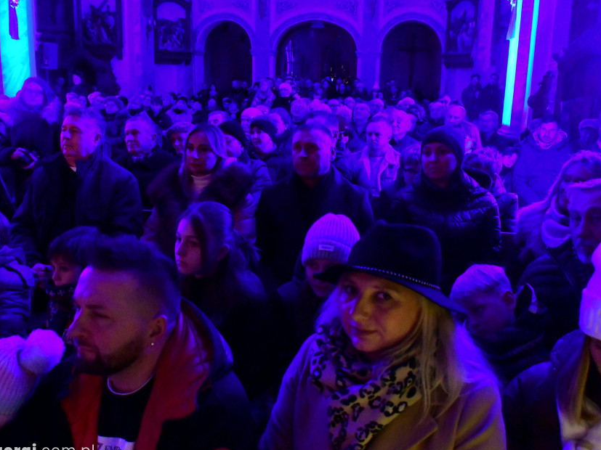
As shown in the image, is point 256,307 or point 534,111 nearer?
point 256,307

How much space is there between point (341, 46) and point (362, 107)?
15.6 meters

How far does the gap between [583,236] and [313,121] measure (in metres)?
1.50

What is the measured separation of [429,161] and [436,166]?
0.13ft

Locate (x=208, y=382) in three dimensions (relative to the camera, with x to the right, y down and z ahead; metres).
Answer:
(-0.22, 0.38, 1.41)

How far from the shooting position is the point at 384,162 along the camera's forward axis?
478 cm

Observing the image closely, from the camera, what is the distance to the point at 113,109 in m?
8.72

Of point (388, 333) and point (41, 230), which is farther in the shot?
point (41, 230)

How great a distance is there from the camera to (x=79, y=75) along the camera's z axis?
16.1 meters

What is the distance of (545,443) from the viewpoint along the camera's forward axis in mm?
1458

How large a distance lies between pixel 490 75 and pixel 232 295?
14.3 metres

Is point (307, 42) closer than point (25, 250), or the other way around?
point (25, 250)

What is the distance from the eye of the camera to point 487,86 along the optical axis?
1367 centimetres

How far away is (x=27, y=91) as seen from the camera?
22.8 feet

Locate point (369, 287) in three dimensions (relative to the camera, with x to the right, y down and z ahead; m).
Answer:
(0.16, 0.15, 1.38)

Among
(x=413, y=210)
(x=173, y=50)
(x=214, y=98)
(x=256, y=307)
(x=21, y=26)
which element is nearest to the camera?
(x=256, y=307)

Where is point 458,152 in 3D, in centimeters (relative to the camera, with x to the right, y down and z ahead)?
(78, -36, 285)

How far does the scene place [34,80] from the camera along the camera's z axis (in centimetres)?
724

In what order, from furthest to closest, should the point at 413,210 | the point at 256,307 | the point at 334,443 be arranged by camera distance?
the point at 413,210
the point at 256,307
the point at 334,443

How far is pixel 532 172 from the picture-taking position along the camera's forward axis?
5.24m

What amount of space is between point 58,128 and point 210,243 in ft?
10.1

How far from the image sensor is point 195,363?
141 centimetres

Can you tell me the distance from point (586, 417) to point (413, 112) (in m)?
8.77
